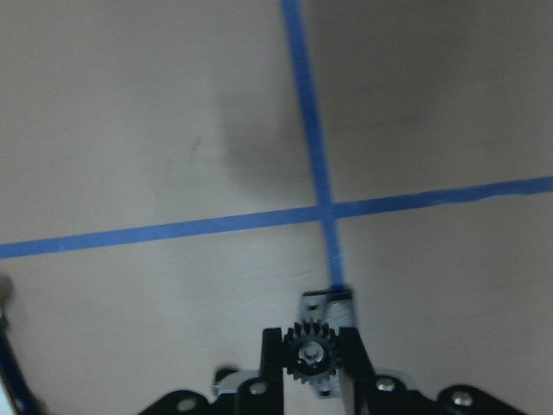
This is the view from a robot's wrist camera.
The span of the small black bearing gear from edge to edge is 1.8 centimetres.
